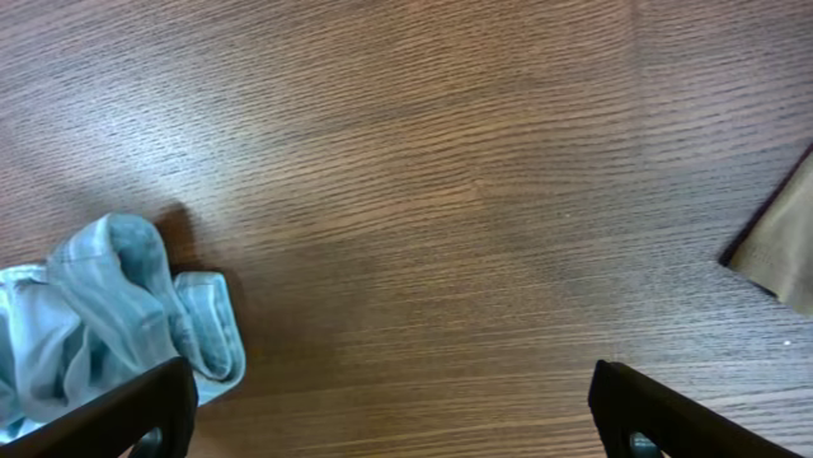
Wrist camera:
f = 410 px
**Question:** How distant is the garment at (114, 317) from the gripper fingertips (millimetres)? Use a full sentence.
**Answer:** Measured at the fingertips, my distance to the garment at (114, 317) is 179 mm.

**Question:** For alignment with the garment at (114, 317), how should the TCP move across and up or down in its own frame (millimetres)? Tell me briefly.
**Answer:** Go 144 mm to the left and 54 mm down.

